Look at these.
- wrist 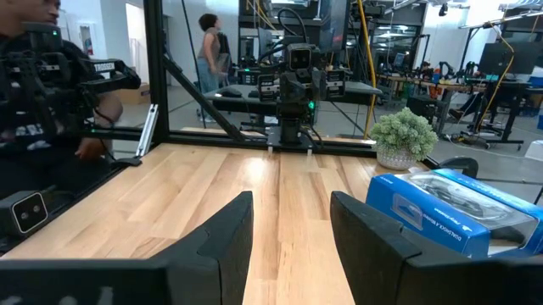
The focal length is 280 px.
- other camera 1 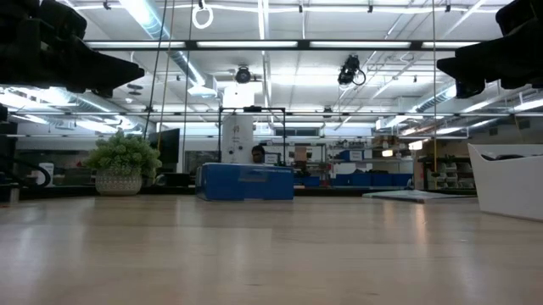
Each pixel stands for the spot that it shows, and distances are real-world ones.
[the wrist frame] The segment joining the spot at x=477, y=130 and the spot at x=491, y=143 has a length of 10.3 inches.
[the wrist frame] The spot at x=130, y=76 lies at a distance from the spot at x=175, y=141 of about 11.1 inches.
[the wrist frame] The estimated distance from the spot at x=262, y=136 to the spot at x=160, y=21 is 15.7 inches.
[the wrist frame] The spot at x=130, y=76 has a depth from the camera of 33.4 inches.
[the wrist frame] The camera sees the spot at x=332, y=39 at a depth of 42.8 inches.
